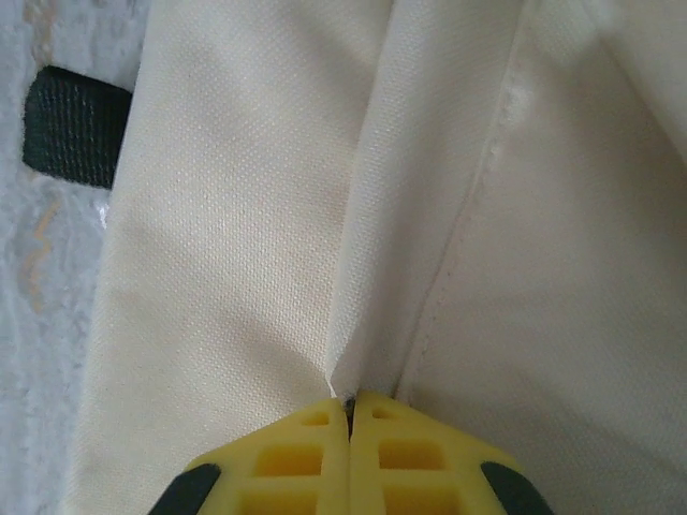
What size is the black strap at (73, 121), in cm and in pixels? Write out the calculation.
True size ≈ 2.9 cm
Edges: (61, 177), (84, 76)
Apparent size = √((84 - 61)² + (177 - 76)²) = 104 px
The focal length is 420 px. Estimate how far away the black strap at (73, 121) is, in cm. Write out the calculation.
Depth = focal length · true size / apparent size = 420 · 2.9 / 104 = 11.7 cm
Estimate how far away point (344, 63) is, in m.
0.099
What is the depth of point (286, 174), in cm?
10.2
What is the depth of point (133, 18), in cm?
11.7
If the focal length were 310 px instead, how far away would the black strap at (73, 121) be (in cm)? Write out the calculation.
Depth = focal length · true size / apparent size = 310 · 2.9 / 104 = 8.6 cm
